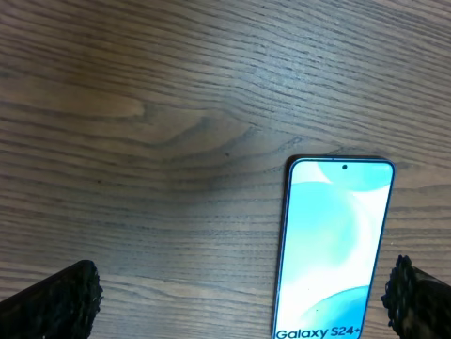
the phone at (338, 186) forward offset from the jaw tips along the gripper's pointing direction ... 11.0 centimeters
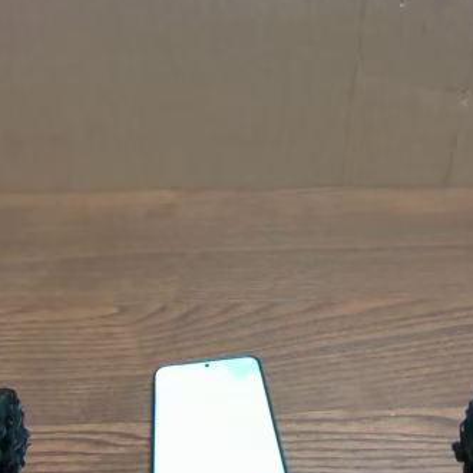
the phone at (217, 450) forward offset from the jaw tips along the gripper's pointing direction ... 11.9 centimeters
